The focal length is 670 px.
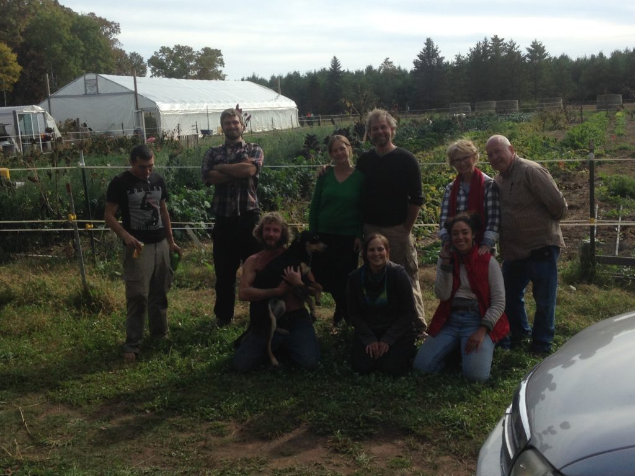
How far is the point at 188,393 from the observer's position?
15.5 ft

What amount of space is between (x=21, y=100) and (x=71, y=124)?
3102 centimetres

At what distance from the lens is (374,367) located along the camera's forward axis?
4.82 metres

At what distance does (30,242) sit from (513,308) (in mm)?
6737

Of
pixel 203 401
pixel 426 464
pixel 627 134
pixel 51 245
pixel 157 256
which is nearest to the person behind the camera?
pixel 426 464

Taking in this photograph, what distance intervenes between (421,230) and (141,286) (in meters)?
4.59

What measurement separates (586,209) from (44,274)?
800 centimetres

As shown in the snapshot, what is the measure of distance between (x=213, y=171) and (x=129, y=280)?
1.14m

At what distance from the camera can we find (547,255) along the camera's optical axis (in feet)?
16.4

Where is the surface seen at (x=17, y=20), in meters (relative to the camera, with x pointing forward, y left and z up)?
(50.12, 22.41, 16.26)

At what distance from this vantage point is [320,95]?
206 ft

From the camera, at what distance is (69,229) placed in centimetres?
830

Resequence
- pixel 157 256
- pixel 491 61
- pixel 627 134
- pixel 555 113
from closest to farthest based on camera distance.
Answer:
1. pixel 157 256
2. pixel 627 134
3. pixel 555 113
4. pixel 491 61

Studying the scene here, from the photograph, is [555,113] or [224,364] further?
[555,113]

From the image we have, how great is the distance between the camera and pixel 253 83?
166ft

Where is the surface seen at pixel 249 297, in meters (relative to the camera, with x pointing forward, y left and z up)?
(5.05, 0.51, -0.45)

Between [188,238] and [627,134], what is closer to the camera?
[188,238]

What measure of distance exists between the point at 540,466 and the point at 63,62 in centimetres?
6049

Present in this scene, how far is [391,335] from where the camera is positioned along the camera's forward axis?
4836mm

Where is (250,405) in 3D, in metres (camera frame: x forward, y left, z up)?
(4.42, 0.44, -1.10)

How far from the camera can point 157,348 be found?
18.5 ft

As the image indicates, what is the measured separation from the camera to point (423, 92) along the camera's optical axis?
2499 inches

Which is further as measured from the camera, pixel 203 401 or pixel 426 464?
pixel 203 401
